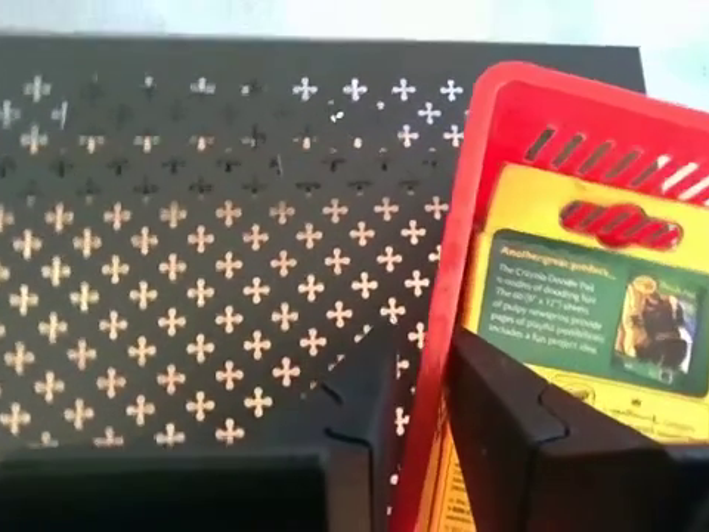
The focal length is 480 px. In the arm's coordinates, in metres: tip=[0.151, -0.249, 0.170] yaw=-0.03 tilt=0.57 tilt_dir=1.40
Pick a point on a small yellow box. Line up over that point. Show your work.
Small yellow box: pixel (603, 319)
Going straight down, the gripper lands at: (405, 347)
Gap right in the image ≈ 0.051 m
Gap up in the image ≈ 0.008 m
Image right, in the arm's axes = (cos(yaw), sin(yaw)) = (cos(-0.03), sin(-0.03)) = (1.000, -0.030)
Image up, in the arm's axes = (-sin(yaw), cos(yaw)) = (0.030, 1.000)
Move = gap right * image right + gap up * image up = 0.051 * (1.000, -0.030) + 0.008 * (0.030, 1.000) = (0.051, 0.006) m
Target = tip + move = (0.151, -0.249) + (0.051, 0.006) = (0.202, -0.243) m
Distance to move = sqrt(0.051^2 + 0.006^2) = 0.051 m
Lined up before the move (within 0.02 m)? 0.051 >= 0.02, so no
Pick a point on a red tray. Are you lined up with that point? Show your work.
Red tray: pixel (603, 222)
Going straight down, the gripper lands at: (405, 347)
Gap right in the image ≈ 0.051 m
Gap up in the image ≈ 0.033 m
Image right, in the arm's axes = (cos(yaw), sin(yaw)) = (cos(-0.03), sin(-0.03)) = (1.000, -0.030)
Image up, in the arm's axes = (-sin(yaw), cos(yaw)) = (0.030, 1.000)
Move = gap right * image right + gap up * image up = 0.051 * (1.000, -0.030) + 0.033 * (0.030, 1.000) = (0.052, 0.031) m
Target = tip + move = (0.151, -0.249) + (0.052, 0.031) = (0.203, -0.218) m
Distance to move = sqrt(0.052^2 + 0.031^2) = 0.061 m
Lined up (within 0.02 m)? 0.061 >= 0.02, so no
